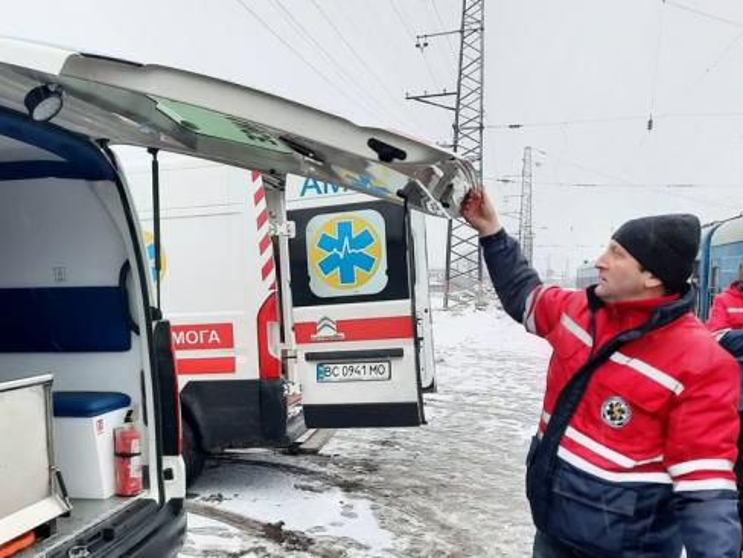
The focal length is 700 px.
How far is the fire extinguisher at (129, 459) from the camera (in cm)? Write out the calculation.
Edge pixels: (126, 422), (129, 497)
Physical size ≈ 34.1 cm
Size in pixels = √((129 - 126)² + (497 - 422)²) = 75 px
Distance from the camera = focal length × physical size / size in pixels = 700 × 34.1 / 75 = 318.3 cm
